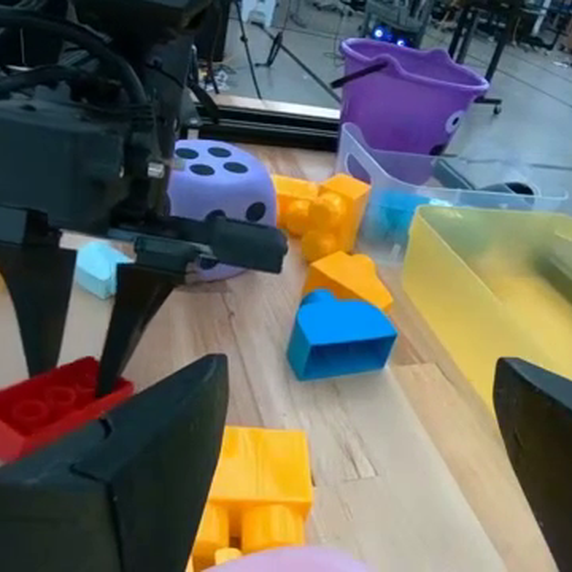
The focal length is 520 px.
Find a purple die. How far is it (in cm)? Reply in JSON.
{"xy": [221, 181], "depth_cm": 34.0}
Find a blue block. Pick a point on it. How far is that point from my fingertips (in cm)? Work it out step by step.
Where the fingertips would meet: at (366, 376), depth ≈ 10.9 cm
Blue block: at (343, 332), depth ≈ 32.0 cm
Forward = object depth − fingertip depth = 32.0 − 10.9 = 21.1 cm
Right of the fingertips ≈ 0.7 cm
Down from the fingertips ≈ 0.9 cm
Distance = √(forward² + right² + down²) = √(21.1² + 0.7² + 0.9²) = 21.1 cm
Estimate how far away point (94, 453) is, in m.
0.064
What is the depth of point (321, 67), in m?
4.383
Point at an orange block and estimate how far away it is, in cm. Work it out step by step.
Location: (340, 272)
Edge pixels: (308, 269), (383, 285)
Span in the image = √((383 − 308)² + (285 − 269)²) = 77 px
Real span ≈ 5.6 cm
Depth = focal length × real span ÷ span in the image = 520 × 5.6 ÷ 77 = 37.8 cm
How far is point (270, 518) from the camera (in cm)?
21.4
